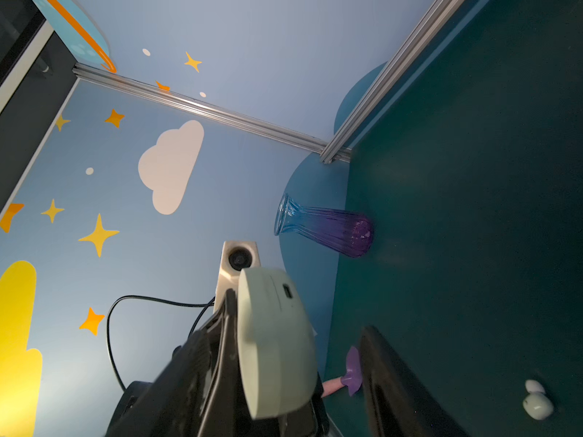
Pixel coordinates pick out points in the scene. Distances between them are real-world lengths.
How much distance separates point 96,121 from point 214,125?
37.5cm

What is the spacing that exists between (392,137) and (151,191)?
694 millimetres

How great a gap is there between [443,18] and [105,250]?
917 mm

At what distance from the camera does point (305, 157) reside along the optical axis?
0.852m

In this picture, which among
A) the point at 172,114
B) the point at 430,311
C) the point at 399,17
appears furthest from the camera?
the point at 172,114

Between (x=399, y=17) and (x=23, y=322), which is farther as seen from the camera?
(x=23, y=322)

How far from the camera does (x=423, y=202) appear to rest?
1.487 feet

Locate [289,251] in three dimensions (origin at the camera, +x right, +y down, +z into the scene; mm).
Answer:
(-10, 91, 766)

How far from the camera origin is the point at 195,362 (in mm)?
96

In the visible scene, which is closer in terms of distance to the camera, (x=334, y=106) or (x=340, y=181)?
(x=334, y=106)

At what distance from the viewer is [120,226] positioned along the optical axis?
0.680 m

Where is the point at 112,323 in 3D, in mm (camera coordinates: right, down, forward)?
(-474, 258, 627)

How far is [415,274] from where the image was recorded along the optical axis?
0.434 meters

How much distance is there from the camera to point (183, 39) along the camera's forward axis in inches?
23.35

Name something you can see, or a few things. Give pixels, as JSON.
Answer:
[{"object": "pale green charging case", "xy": [275, 340]}]

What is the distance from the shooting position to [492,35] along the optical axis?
0.386m

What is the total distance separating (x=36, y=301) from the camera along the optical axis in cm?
59.9

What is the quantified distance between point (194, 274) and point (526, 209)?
2.281 feet
